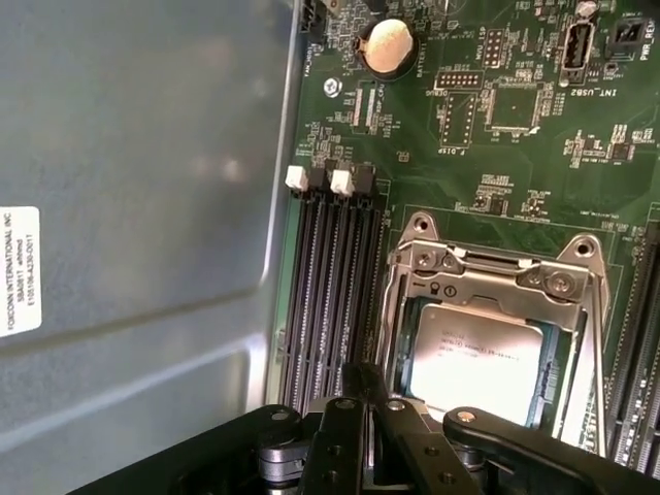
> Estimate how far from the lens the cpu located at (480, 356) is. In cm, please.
14.5 centimetres.
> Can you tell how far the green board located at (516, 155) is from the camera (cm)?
14.3 centimetres.
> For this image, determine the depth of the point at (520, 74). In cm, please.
14.0 centimetres.
